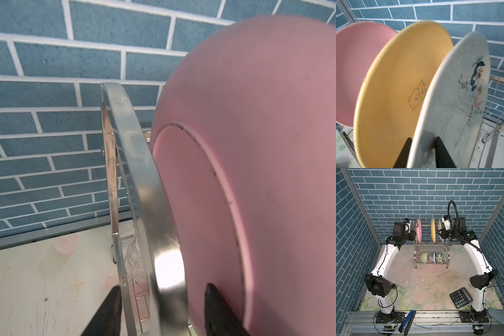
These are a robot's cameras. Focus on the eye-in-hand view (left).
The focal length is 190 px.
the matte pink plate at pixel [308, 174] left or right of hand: right
